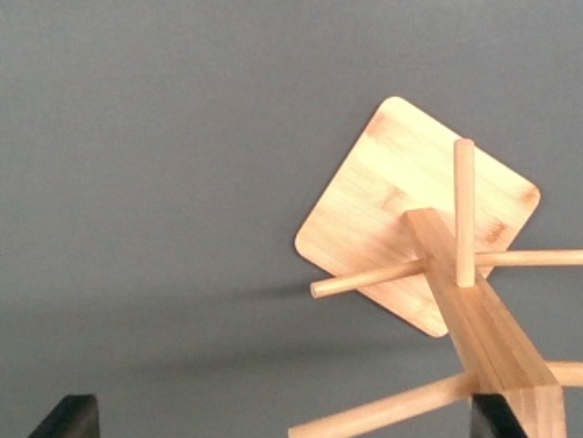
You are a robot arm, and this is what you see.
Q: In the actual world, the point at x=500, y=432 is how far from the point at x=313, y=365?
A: 0.468 m.
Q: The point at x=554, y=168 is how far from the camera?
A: 0.550 m.
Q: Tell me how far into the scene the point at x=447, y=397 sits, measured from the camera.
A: 0.259 m.
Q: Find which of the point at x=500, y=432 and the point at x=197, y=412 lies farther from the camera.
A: The point at x=197, y=412.
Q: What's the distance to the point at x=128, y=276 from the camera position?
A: 0.591 m.
